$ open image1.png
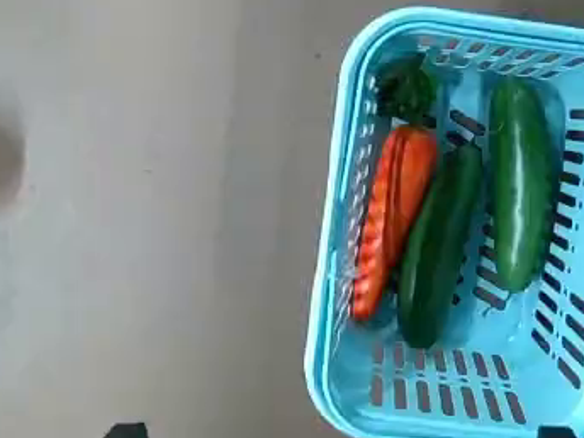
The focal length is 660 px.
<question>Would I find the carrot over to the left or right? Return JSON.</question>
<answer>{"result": "right"}</answer>
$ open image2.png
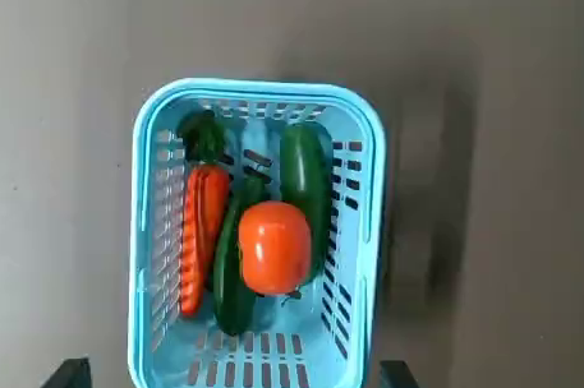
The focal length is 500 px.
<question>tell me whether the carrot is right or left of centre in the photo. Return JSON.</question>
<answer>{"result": "left"}</answer>
